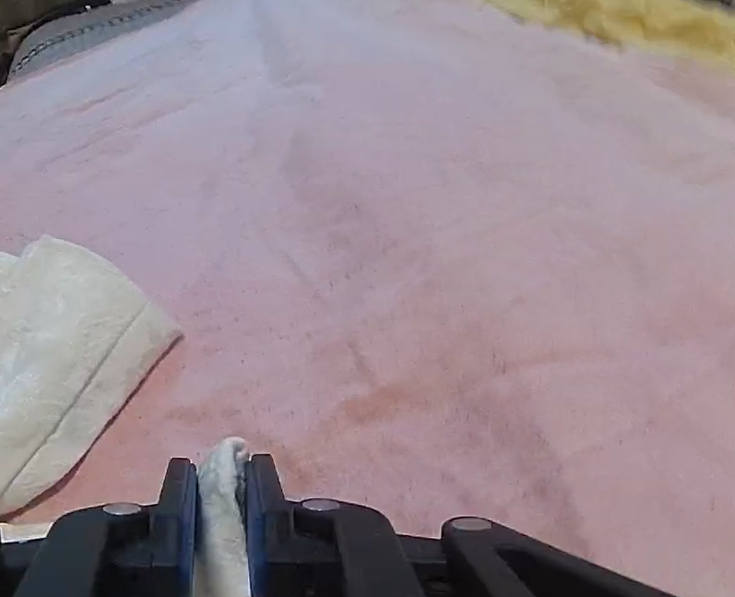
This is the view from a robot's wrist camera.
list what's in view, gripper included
black gripper, white cloth, pink fabric, yellow fuzzy material, grey-blue fabric
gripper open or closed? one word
closed
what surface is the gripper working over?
pink fabric, like a bed cover
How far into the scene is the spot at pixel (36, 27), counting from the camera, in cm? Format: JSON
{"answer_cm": 105.9}
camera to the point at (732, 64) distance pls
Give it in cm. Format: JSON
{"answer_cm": 34.3}
